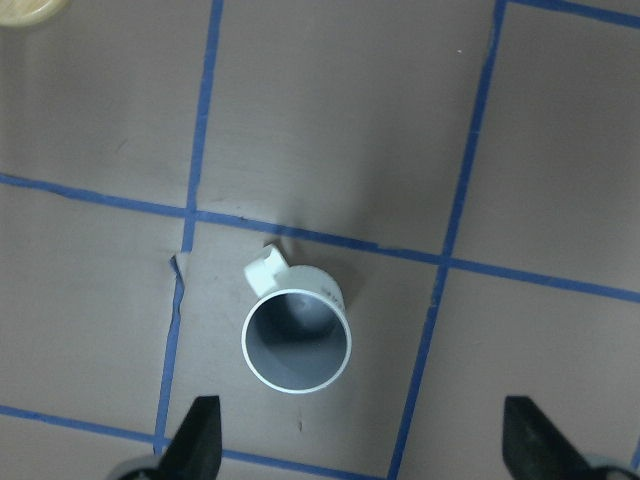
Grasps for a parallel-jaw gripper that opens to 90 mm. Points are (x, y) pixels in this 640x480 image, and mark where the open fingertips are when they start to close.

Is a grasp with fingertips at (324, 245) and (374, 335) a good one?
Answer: No

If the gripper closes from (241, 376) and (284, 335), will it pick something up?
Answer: Yes

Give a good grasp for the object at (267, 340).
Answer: [[226, 317], [276, 321]]

